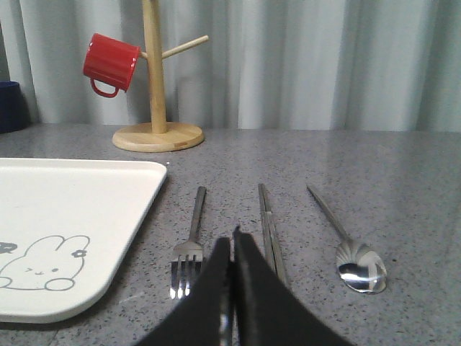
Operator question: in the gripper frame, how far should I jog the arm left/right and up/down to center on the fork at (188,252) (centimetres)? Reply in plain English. The alignment correction needed for the fork at (188,252) in gripper coordinates is 3.7 cm left and 9.8 cm down.
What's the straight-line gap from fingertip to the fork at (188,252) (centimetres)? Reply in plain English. Distance from the claw tips to the fork at (188,252) is estimated at 18.1 cm.
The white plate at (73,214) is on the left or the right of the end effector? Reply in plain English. For alignment with the white plate at (73,214), the direction of travel is left.
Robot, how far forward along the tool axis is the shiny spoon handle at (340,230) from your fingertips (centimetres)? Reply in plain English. Measured along the approach axis, the fingertips are short of the shiny spoon handle at (340,230) by 19.2 cm.
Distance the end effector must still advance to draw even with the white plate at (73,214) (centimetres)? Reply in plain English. For the fingertips to be even with the white plate at (73,214), the arm must advance 21.5 cm.
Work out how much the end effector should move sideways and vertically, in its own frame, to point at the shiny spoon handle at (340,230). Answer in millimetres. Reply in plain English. The sideways and vertical offset from the gripper's axis to the shiny spoon handle at (340,230) is 100 mm right and 102 mm down.
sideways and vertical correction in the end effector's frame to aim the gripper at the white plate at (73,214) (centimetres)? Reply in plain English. The alignment correction needed for the white plate at (73,214) in the gripper's own frame is 15.8 cm left and 9.9 cm down.
